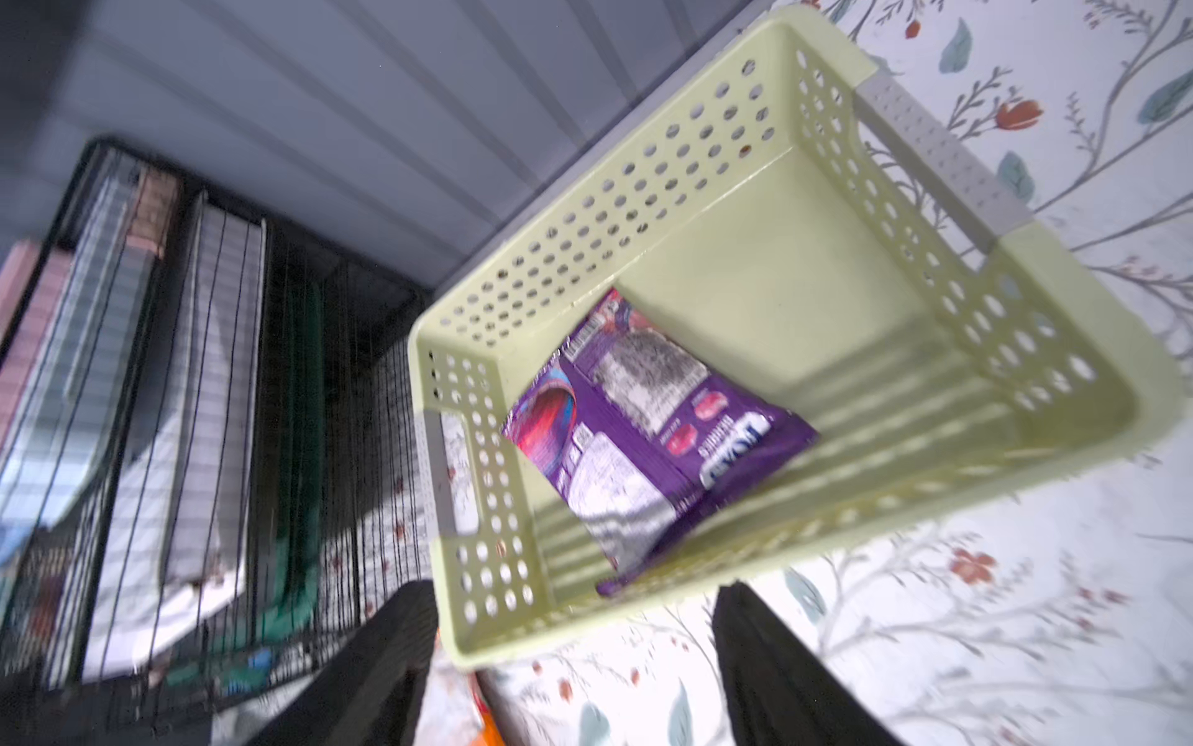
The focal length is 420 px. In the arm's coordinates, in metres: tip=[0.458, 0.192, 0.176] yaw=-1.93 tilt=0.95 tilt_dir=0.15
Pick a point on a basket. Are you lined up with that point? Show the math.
Basket: at (971, 384)
Spot straight below the gripper: (731, 561)
Gap right in the picture ≈ 0.105 m
Gap up in the picture ≈ 0.074 m
Picture right, in the arm's axes = (cos(yaw), sin(yaw)) = (cos(-1.93), sin(-1.93)) = (-0.352, -0.936)
Picture up, in the arm's axes = (-sin(yaw), cos(yaw)) = (0.936, -0.352)
Move = gap right × picture right + gap up × picture up = 0.105 × (-0.352, -0.936) + 0.074 × (0.936, -0.352) = (0.032, -0.124) m
New position = tip + move = (0.458, 0.192) + (0.032, -0.124) = (0.490, 0.068) m
Length of the move = √(0.032² + (-0.124)²) = 0.128 m
Lined up (within 0.02 m)? 0.128 ≥ 0.02, so no
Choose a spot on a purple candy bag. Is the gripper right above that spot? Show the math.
Purple candy bag: at (648, 441)
Spot straight below the gripper: (731, 561)
Gap right in the picture ≈ -0.044 m
Gap up in the picture ≈ 0.056 m
Picture right, in the arm's axes = (cos(yaw), sin(yaw)) = (cos(-1.93), sin(-1.93)) = (-0.352, -0.936)
Picture up, in the arm's axes = (-sin(yaw), cos(yaw)) = (0.936, -0.352)
Move = gap right × picture right + gap up × picture up = -0.044 × (-0.352, -0.936) + 0.056 × (0.936, -0.352) = (0.068, 0.021) m
New position = tip + move = (0.458, 0.192) + (0.068, 0.021) = (0.526, 0.213) m
Length of the move = √(0.068² + 0.021²) = 0.071 m
Lined up (within 0.02 m)? 0.071 ≥ 0.02, so no
